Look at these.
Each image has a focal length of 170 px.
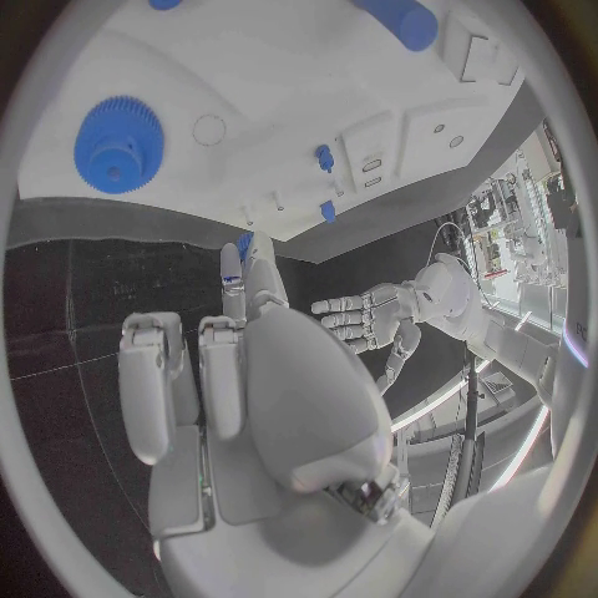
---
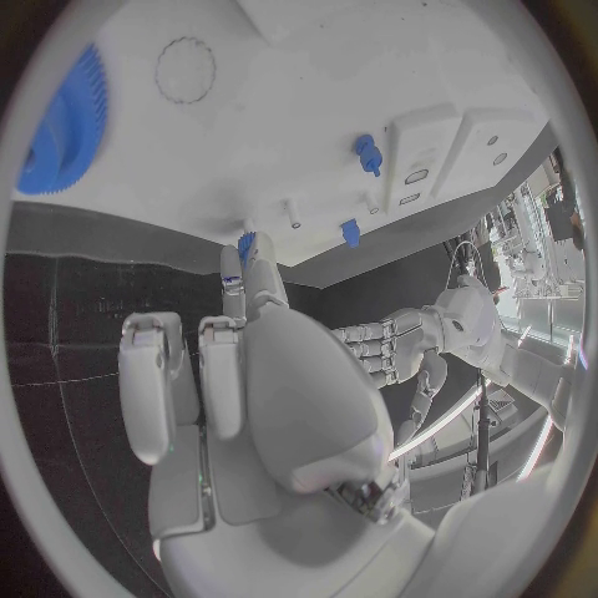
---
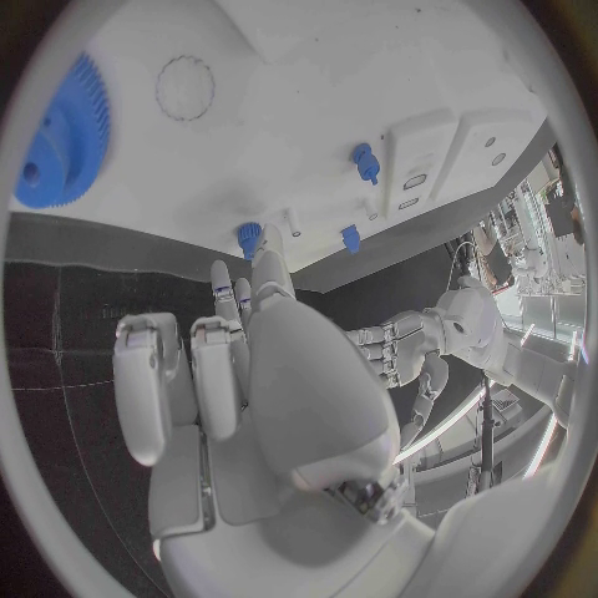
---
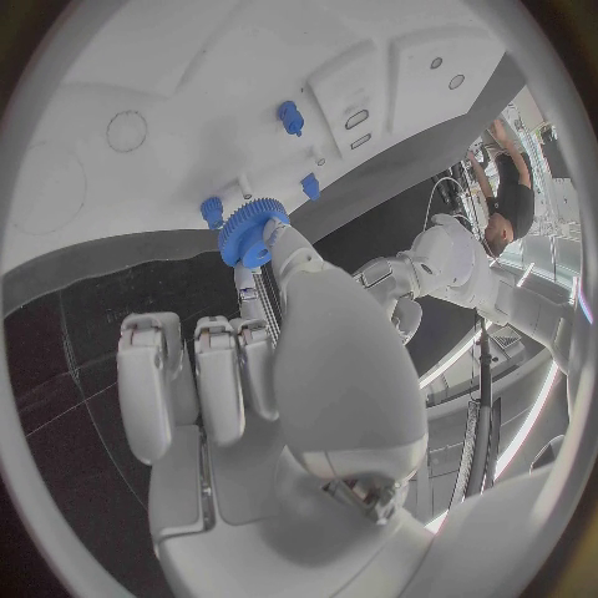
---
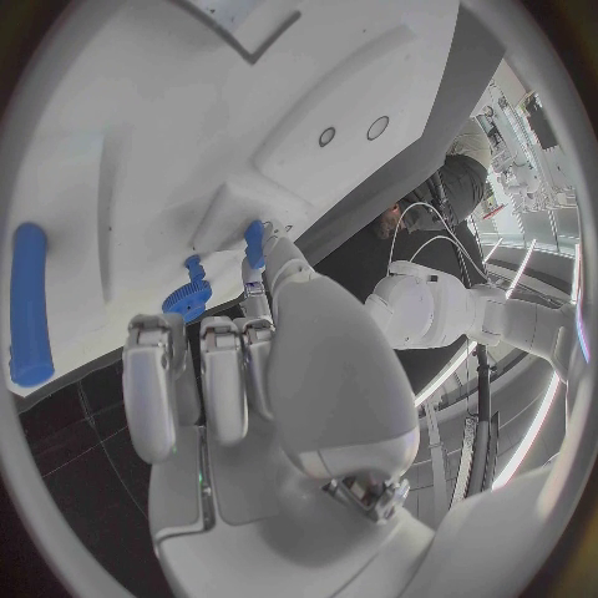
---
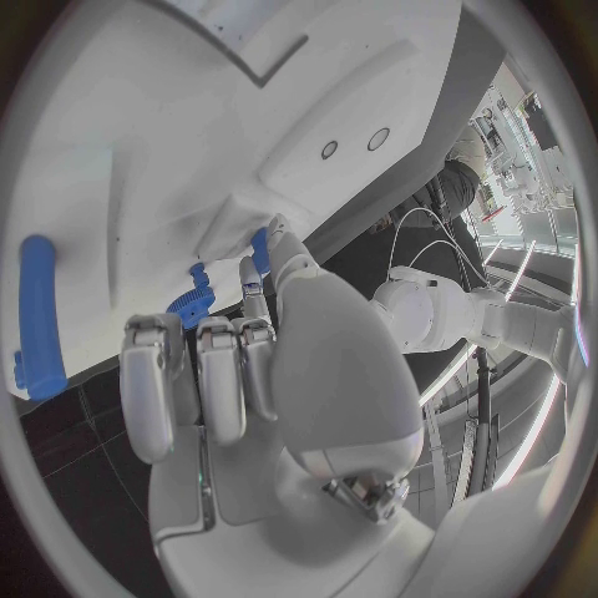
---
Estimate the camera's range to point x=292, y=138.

7 centimeters

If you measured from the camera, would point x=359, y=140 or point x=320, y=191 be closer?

point x=359, y=140

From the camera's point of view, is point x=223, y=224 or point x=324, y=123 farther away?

point x=223, y=224

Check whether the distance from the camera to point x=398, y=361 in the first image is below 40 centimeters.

yes

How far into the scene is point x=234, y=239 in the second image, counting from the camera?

17 centimeters

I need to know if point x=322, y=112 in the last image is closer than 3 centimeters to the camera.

no

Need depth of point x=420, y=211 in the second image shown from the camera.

21 centimeters

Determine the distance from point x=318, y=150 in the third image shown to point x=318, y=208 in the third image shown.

6 centimeters

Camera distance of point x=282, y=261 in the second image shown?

28 centimeters

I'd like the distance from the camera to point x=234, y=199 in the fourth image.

17 centimeters

